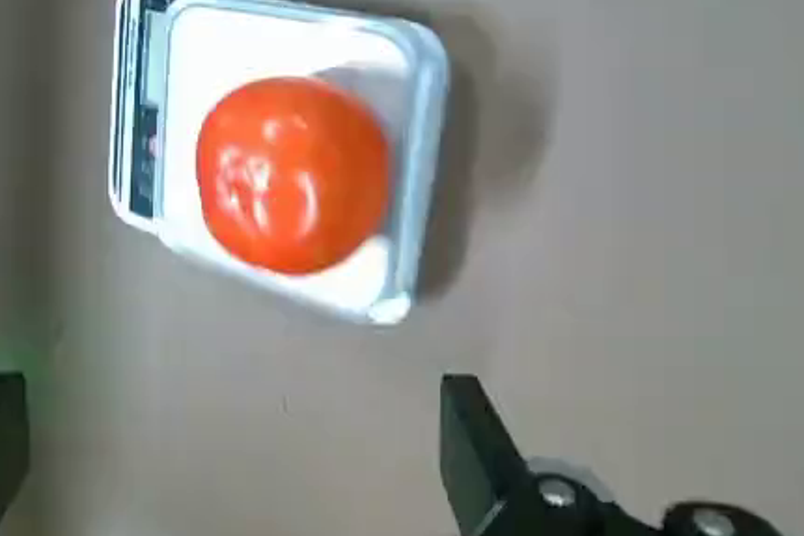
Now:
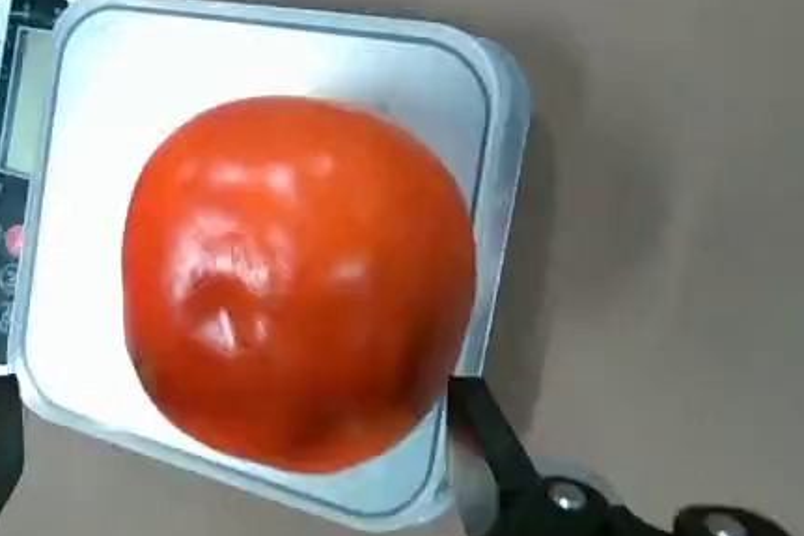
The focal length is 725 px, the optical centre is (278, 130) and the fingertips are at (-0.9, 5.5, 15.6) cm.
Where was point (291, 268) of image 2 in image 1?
[273, 178]
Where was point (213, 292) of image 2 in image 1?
[234, 189]
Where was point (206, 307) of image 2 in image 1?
[231, 196]
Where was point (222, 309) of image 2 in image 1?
[239, 197]
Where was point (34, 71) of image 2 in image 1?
[157, 40]
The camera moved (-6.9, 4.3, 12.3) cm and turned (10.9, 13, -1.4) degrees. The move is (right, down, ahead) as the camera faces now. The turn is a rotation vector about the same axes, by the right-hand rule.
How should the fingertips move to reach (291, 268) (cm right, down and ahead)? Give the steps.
Match in image 1: (273, 178)
Lens distortion: small
Corrected for the turn = (273, 178) rotated by (-10.9, -13, 1.4) degrees = (99, 322)
Parallax in x = 99 - 291 = -192 px
Pixels from centre = 99 - 278 = -179 px
Depth = (focal length · move right - pixels from centre · move ahead) / parallax = (725 · (-6.9) - (-179) · 12.3) / (-192) = (-5002.5 - (-2201.7)) / (-192) = -2800.8 / (-192) = 14.6 cm
Right of the camera = (x - centre x) · depth / focal length = (291 - 278) · 14.6 / 725 = 0.3 cm
Down from the camera = (y - centre y) · depth / focal length = (268 - 130) · 14.6 / 725 = 2.8 cm
From the fingertips = (right, down, depth) - fingertips = (0.3, 2.8, 14.6) - (-0.9, 5.5, 15.6) = (1.2, -2.7, -1.0) cm
Is that point where the fingertips would close? no
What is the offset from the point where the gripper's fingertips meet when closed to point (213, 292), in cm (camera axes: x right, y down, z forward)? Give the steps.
Match in image 1: (234, 189)
Lens distortion: small
Corrected for the turn = (234, 189) rotated by (-10.9, -13, 1.4) degrees = (55, 335)
Parallax in x = 55 - 213 = -158 px
Pixels from centre = 55 - 278 = -223 px
Depth = (focal length · move right - pixels from centre · move ahead) / parallax = (725 · (-6.9) - (-223) · 12.3) / (-158) = (-5002.5 - (-2742.9)) / (-158) = -2259.6 / (-158) = 14.3 cm
Right of the camera = (x - centre x) · depth / focal length = (213 - 278) · 14.3 / 725 = -1.3 cm
Down from the camera = (y - centre y) · depth / focal length = (292 - 130) · 14.3 / 725 = 3.2 cm
From the fingertips = (right, down, depth) - fingertips = (-1.3, 3.2, 14.3) - (-0.9, 5.5, 15.6) = (-0.4, -2.3, -1.3) cm
Is that point where the fingertips would close? no
